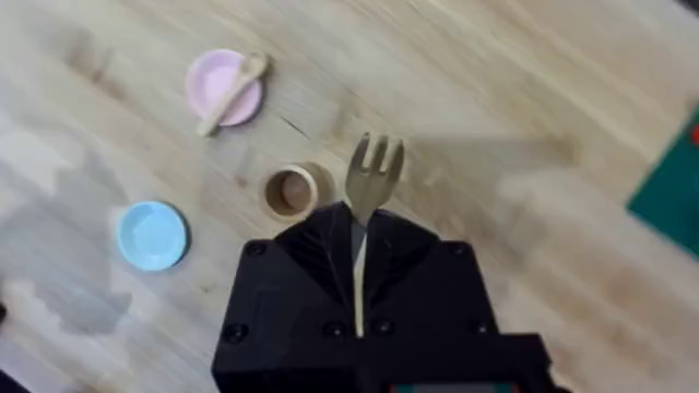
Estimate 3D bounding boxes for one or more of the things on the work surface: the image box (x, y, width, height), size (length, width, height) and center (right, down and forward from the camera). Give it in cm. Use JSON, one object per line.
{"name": "wooden cup", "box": [261, 163, 71, 60], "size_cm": [6.3, 5.3, 5.9], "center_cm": [-5.1, -0.6, 40.5]}

